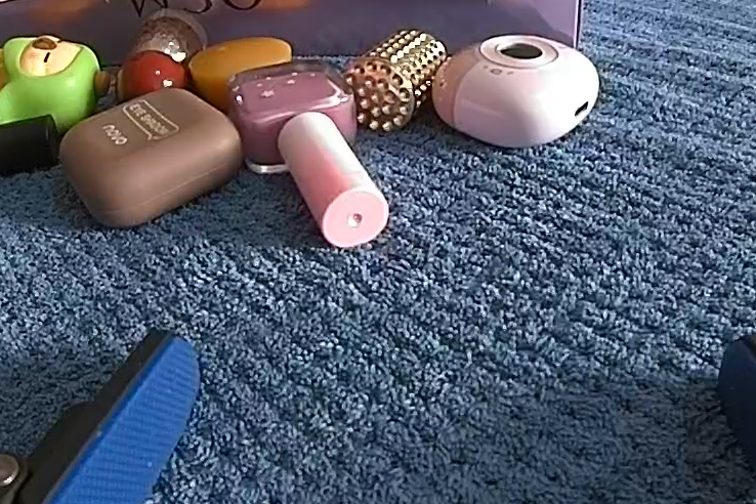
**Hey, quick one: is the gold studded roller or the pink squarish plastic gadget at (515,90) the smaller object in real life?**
gold studded roller

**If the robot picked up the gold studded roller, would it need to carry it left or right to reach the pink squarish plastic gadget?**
right

